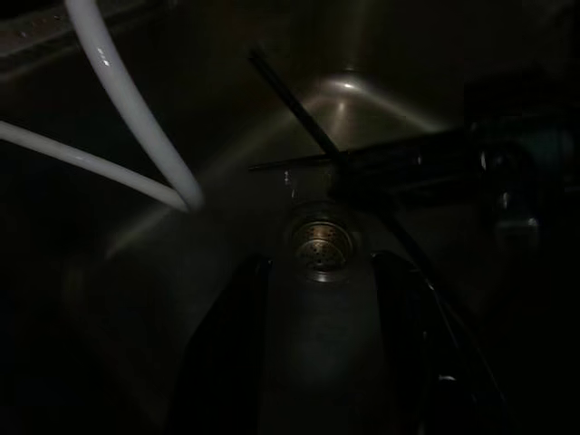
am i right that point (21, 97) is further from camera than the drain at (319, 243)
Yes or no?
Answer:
no
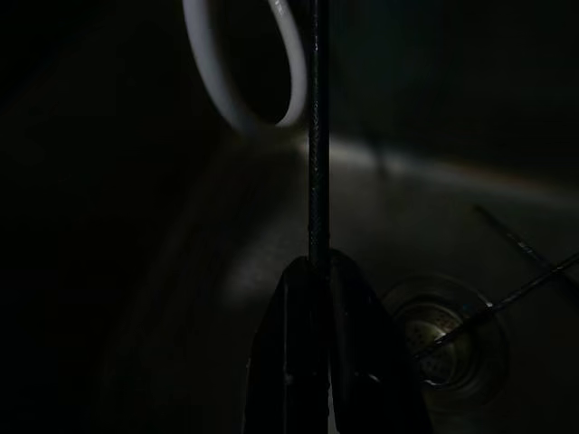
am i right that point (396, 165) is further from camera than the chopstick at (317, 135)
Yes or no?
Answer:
yes
